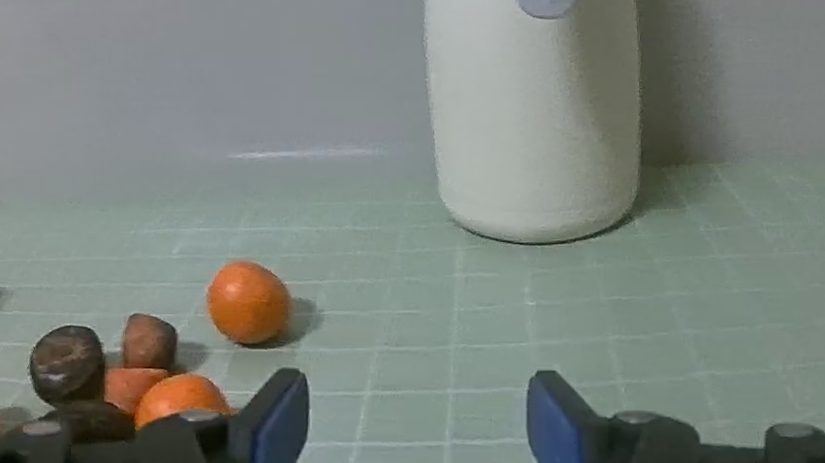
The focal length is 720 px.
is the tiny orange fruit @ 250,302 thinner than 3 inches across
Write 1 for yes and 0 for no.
1
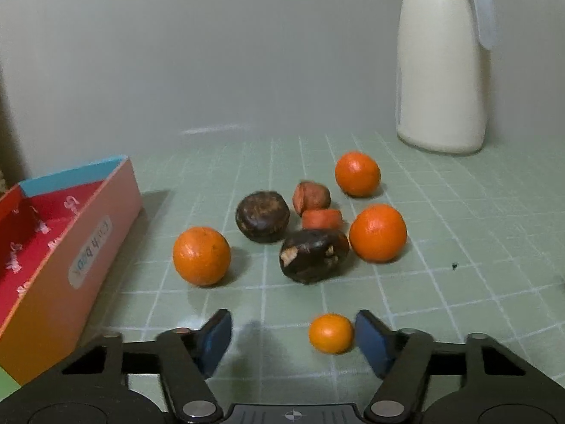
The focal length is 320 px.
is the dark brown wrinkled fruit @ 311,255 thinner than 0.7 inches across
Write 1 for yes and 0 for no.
0
